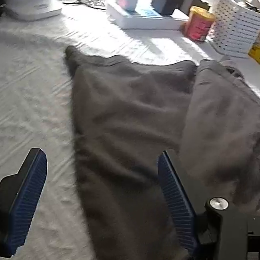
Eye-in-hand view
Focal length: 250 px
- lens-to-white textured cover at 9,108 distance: 0.22 m
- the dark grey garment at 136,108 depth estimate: 0.26 m
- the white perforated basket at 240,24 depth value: 0.42 m
